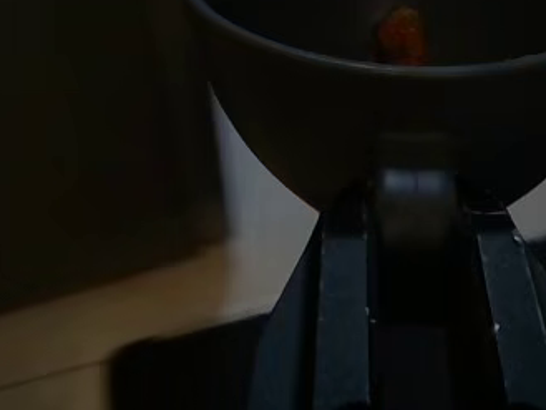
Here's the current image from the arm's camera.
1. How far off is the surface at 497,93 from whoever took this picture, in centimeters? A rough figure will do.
About 10 centimeters.
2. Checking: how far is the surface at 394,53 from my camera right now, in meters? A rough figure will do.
Close to 0.16 meters.
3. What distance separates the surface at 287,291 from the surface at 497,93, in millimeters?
Roughly 43 millimeters in a straight line.
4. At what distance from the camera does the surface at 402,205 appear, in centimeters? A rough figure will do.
That's 9 centimeters.
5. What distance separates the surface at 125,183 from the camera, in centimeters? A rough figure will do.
Estimated at 91 centimeters.
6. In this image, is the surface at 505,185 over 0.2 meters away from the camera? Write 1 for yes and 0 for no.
0
